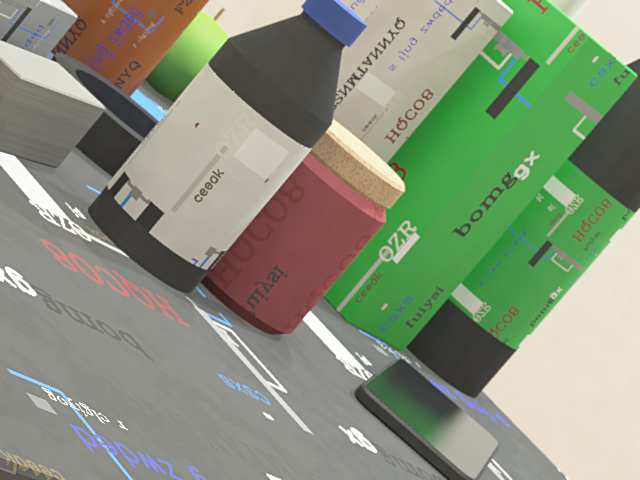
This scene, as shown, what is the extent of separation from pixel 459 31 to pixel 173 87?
298mm

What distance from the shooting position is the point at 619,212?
144.9cm

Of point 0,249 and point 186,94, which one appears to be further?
point 186,94

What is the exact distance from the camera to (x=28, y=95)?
1.093m

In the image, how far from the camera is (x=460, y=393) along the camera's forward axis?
1.463 m

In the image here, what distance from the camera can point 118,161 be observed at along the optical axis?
1.251 m

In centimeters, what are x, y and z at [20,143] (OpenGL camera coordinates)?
(-13.9, 4.5, -112.1)

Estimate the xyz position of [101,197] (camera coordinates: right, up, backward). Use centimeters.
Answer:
(-10.3, 2.0, -113.7)

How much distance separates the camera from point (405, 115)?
54.04 inches

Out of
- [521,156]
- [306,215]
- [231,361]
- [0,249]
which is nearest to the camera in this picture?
[0,249]

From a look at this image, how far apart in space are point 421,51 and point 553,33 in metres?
0.079

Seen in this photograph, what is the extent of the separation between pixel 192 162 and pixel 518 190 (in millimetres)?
339

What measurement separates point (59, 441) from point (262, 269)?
1.248 feet

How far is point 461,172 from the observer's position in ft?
4.510

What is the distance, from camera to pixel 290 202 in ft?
3.837

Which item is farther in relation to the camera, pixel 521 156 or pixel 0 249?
pixel 521 156

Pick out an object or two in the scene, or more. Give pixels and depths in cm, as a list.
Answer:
- bottle [227,144]: 111.0 cm

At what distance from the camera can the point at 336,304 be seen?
1.393m
